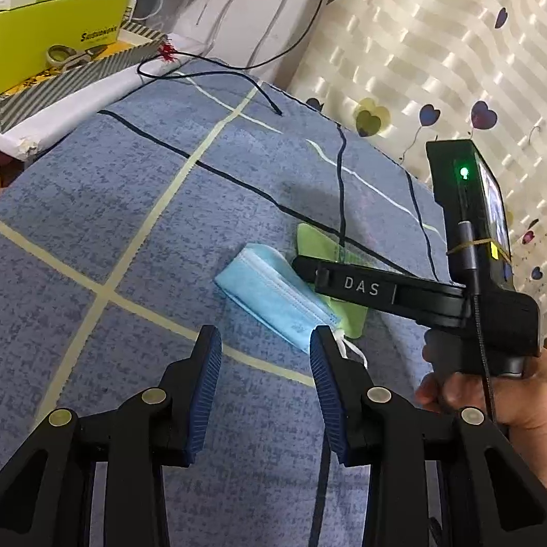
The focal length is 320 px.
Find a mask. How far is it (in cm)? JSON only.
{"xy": [270, 289], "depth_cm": 20.3}
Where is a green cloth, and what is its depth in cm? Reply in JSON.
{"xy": [314, 240], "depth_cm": 27.6}
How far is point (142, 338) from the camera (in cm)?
16.8
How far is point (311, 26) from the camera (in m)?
0.451
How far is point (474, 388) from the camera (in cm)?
12.7
